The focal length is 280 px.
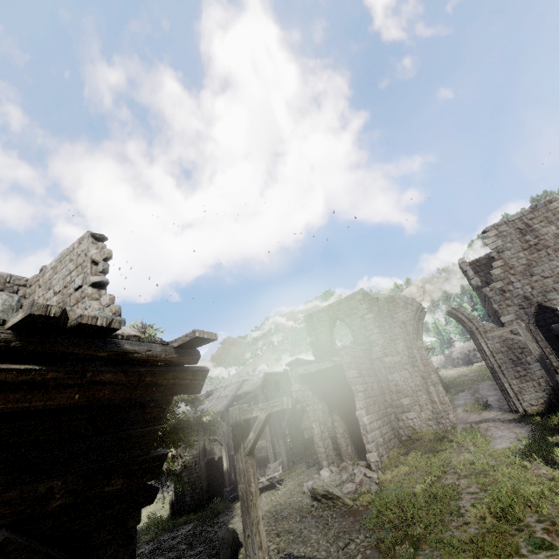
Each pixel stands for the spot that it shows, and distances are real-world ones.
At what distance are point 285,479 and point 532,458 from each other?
14.3 metres

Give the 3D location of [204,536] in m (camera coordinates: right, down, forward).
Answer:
(-3.70, 12.75, 13.85)

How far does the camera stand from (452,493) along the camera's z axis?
9.52 m

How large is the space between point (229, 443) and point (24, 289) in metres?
19.0

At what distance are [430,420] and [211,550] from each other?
46.7 ft

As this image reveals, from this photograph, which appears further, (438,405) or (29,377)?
(438,405)

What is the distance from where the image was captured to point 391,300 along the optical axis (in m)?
21.4

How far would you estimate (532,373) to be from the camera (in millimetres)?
15914

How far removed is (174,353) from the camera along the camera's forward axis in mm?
4422

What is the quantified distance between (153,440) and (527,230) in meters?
22.9

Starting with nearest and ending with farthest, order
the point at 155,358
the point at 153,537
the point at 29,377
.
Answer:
the point at 29,377
the point at 155,358
the point at 153,537

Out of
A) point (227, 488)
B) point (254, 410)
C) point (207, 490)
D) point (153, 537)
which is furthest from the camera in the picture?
point (207, 490)

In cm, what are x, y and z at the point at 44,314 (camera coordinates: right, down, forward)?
(-227, 34, 271)

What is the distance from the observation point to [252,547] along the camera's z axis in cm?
484

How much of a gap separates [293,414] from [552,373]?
69.6 ft

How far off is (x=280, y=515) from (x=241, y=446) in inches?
423

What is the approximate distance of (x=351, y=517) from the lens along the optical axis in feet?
34.5

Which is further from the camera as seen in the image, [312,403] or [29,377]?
[312,403]

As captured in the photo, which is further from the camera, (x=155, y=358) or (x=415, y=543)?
(x=415, y=543)

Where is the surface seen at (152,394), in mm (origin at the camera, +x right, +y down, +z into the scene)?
(-1947, 1759, 4281)

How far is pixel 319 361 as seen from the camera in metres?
20.8

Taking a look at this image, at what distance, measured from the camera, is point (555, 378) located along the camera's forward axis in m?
11.9

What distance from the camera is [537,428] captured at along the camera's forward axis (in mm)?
13156
